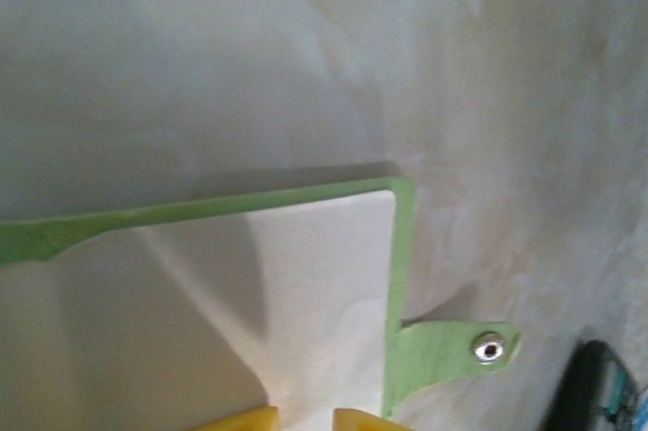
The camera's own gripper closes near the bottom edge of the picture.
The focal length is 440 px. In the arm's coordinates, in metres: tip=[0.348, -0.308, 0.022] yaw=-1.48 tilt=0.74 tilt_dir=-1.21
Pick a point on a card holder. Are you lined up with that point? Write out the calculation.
Card holder: pixel (320, 267)
Where the gripper would land, going straight down: (288, 417)
Offset right in the image ~ 0.008 m
Offset up in the image ~ 0.034 m
Image right, in the arm's axes = (cos(yaw), sin(yaw)) = (cos(-1.48), sin(-1.48)) = (0.091, -0.996)
Image up, in the arm's axes = (-sin(yaw), cos(yaw)) = (0.996, 0.091)
Move = offset right * image right + offset up * image up = 0.008 * (0.091, -0.996) + 0.034 * (0.996, 0.091) = (0.035, -0.005) m
Target = tip + move = (0.348, -0.308) + (0.035, -0.005) = (0.383, -0.313) m
Length of the move = sqrt(0.035**2 + (-0.005)**2) = 0.035 m
Lined up (within 0.02 m)? 0.035 >= 0.02, so no
